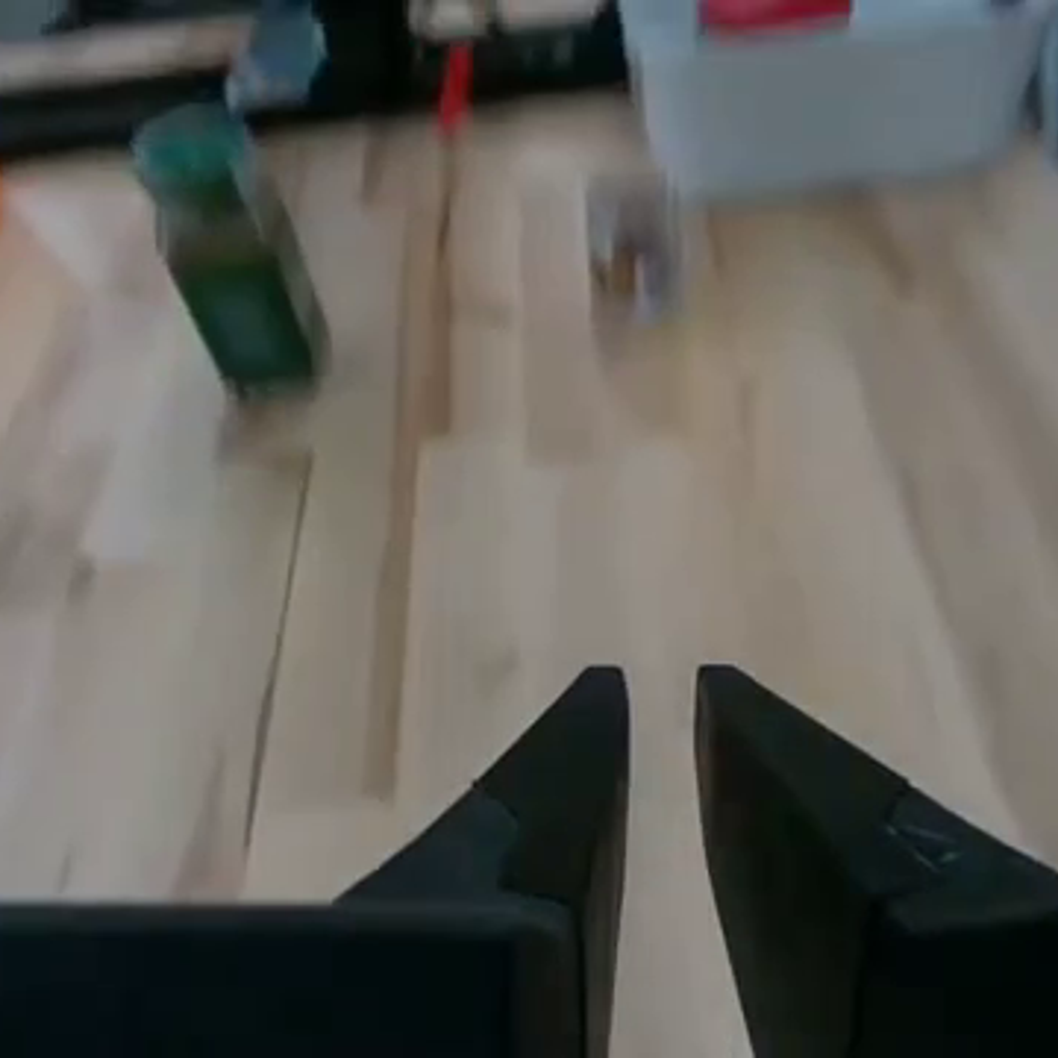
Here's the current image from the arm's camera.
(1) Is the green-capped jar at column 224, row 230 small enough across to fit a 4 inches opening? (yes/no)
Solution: yes
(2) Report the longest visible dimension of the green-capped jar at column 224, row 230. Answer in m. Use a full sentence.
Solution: The span of the green-capped jar at column 224, row 230 along its longest direction is 0.112 meters.
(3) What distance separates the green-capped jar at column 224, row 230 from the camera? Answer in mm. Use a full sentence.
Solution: Along the camera's viewing axis, the green-capped jar at column 224, row 230 is 356 millimeters out.
